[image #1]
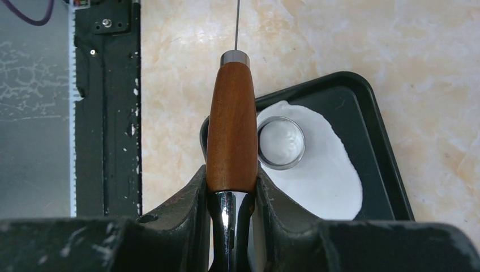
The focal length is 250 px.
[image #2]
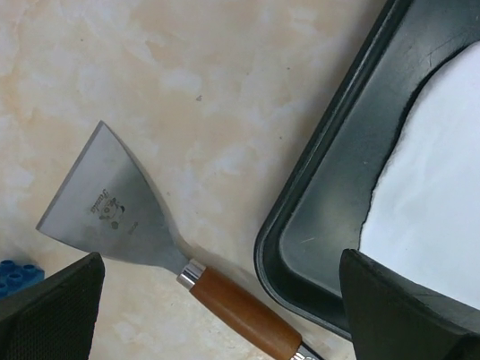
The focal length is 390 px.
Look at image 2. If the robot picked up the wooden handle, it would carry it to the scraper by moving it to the left in the frame.
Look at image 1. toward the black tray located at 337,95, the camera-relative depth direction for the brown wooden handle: farther
